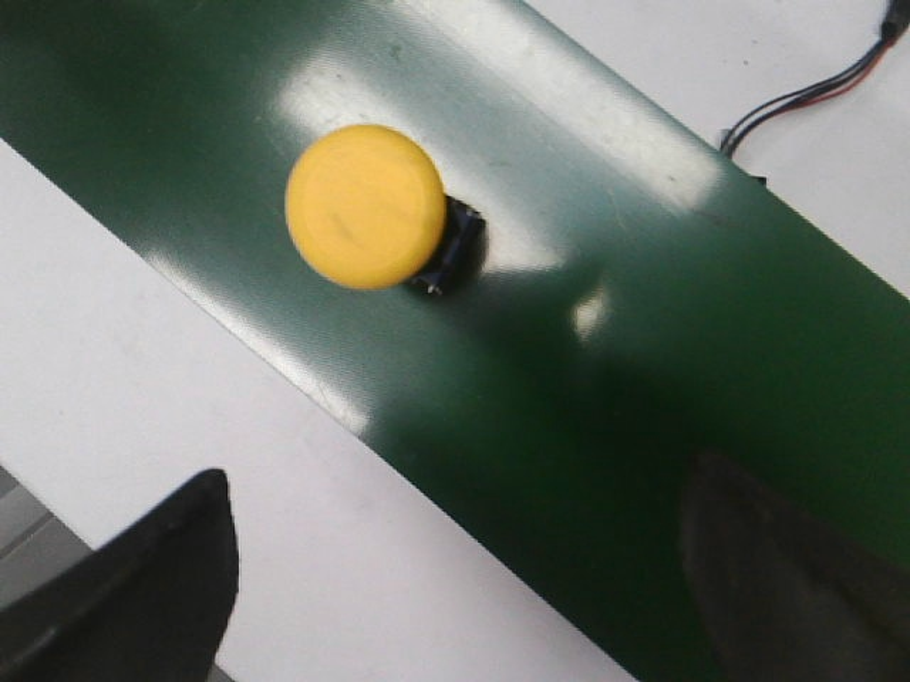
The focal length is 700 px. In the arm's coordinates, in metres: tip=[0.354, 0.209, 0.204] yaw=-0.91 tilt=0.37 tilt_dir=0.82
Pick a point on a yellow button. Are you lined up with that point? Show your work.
Yellow button: pixel (364, 202)
Going straight down, the gripper lands at: (487, 423)
Error right in the image ≈ -0.026 m
Error up in the image ≈ 0.062 m
Image right, in the arm's axes = (cos(yaw), sin(yaw)) = (cos(-0.91), sin(-0.91)) = (0.614, -0.790)
Image up, in the arm's axes = (-sin(yaw), cos(yaw)) = (0.790, 0.614)
Move = error right · image right + error up · image up = -0.026 · (0.614, -0.790) + 0.062 · (0.790, 0.614) = (0.033, 0.059) m
Target = tip + move = (0.354, 0.209) + (0.033, 0.059) = (0.387, 0.268) m
Length of the move = √(0.033² + 0.059²) = 0.068 m
Lined up (within 0.02 m)? 0.068 ≥ 0.02, so no
